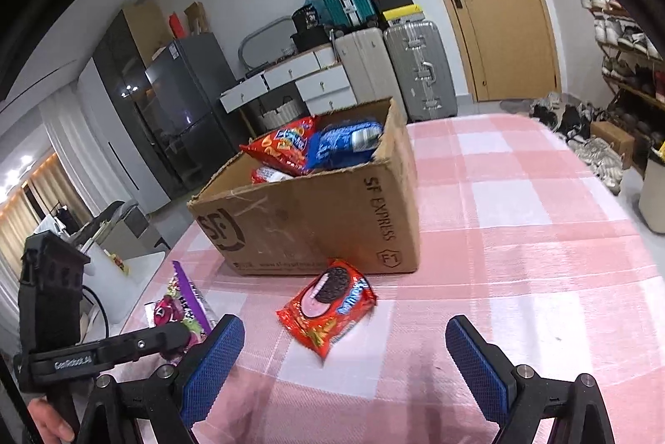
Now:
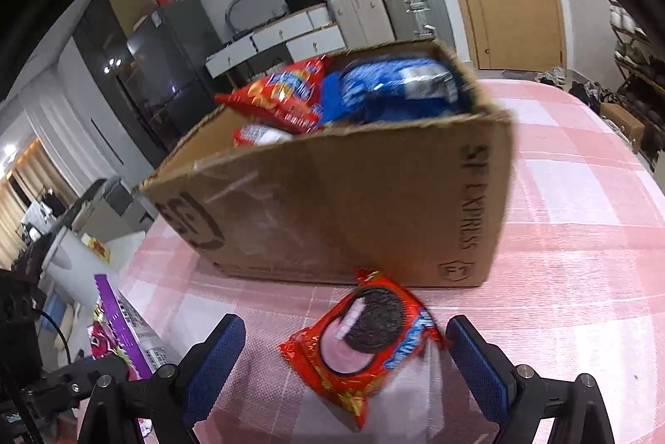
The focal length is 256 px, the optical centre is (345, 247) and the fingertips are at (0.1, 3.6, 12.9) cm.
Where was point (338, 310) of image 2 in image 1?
[313, 282]
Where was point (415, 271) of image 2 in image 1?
[363, 259]
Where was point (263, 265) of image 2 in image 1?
[269, 262]
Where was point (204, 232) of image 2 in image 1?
[231, 238]
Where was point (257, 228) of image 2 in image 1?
[266, 233]
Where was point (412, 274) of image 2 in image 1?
[362, 262]
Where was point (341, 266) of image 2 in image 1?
[319, 258]
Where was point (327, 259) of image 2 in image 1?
[310, 252]
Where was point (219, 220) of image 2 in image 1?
[242, 228]
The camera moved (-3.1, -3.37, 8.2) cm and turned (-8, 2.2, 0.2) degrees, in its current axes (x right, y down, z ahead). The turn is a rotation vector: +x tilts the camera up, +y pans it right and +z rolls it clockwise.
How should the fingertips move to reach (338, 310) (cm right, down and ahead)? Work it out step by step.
Match in image 1: (313, 282)
Lens distortion: small
Without the rotation = (313, 282) rotated by (8, -2.2, -0.2) degrees = (303, 246)
Shift in y = 246 - 310 = -64 px
Pixels from centre = 246 - 247 = -1 px
Depth = (focal length · move down - pixels from centre · move ahead) / shift = (256 · (-3.37) - (-1) · 8.2) / (-64) = (-862.72 - (-8.2)) / (-64) = -854.52 / (-64) = 13.4 cm
Right of the camera = (x - centre x) · depth / focal length = (338 - 345) · 13.4 / 256 = -0.4 cm
Down from the camera = (y - centre y) · depth / focal length = (310 - 247) · 13.4 / 256 = 3.3 cm
Offset = (right, down, depth) - fingertips = (-0.4, 3.3, 13.4) - (0.1, 3.6, 12.9) = (-0.5, -0.3, 0.5) cm
Would the fingertips close on that exact spot? maybe
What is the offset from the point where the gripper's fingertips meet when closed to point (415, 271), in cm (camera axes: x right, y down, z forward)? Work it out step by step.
Match in image 1: (363, 259)
Lens distortion: small
Without the rotation = (363, 259) rotated by (8, -2.2, -0.2) degrees = (353, 223)
Shift in x = 353 - 415 = -62 px
Pixels from centre = 353 - 345 = 8 px
Depth = (focal length · move right - pixels from centre · move ahead) / shift = (256 · (-3.1) - 8 · 8.2) / (-62) = (-793.6 - 65.6) / (-62) = -859.2 / (-62) = 13.9 cm
Right of the camera = (x - centre x) · depth / focal length = (415 - 345) · 13.9 / 256 = 3.8 cm
Down from the camera = (y - centre y) · depth / focal length = (271 - 247) · 13.9 / 256 = 1.3 cm
Offset = (right, down, depth) - fingertips = (3.8, 1.3, 13.9) - (0.1, 3.6, 12.9) = (3.7, -2.3, 1.0) cm
Would the fingertips close on that exact spot? no
